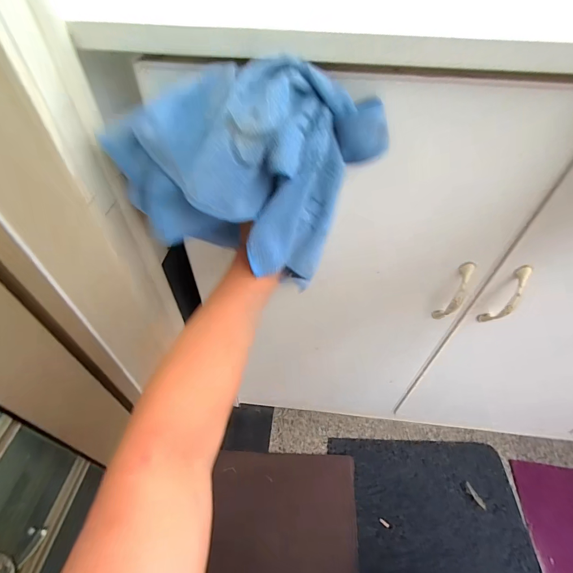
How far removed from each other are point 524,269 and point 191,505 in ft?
1.377

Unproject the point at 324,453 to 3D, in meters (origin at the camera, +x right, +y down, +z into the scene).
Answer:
(0.090, 0.399, 0.777)

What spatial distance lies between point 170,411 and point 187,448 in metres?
0.031

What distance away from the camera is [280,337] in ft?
2.848

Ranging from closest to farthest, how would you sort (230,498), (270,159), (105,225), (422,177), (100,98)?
1. (270,159)
2. (100,98)
3. (105,225)
4. (422,177)
5. (230,498)

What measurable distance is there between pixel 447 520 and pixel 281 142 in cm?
82.2

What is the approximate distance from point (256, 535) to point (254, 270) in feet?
2.100

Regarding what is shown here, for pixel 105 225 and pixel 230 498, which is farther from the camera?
pixel 230 498

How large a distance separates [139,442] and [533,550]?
33.20 inches

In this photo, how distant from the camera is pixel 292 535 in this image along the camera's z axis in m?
0.675

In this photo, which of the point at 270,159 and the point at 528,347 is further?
the point at 528,347

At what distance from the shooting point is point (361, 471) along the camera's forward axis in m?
0.746

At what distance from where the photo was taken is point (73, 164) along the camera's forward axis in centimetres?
26.7

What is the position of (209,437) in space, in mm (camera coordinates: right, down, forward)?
(-62, 120, 260)

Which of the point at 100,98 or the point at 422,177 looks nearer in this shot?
the point at 100,98

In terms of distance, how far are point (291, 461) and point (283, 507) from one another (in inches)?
3.49

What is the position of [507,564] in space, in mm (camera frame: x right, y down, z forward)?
(434, 548, 640)

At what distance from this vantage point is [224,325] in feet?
0.974

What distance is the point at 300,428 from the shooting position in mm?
819

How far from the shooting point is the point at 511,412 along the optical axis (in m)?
0.794

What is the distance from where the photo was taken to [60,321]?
0.391m

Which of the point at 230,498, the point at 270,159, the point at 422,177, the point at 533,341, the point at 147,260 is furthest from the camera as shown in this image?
the point at 533,341

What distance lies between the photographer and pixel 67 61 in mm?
247
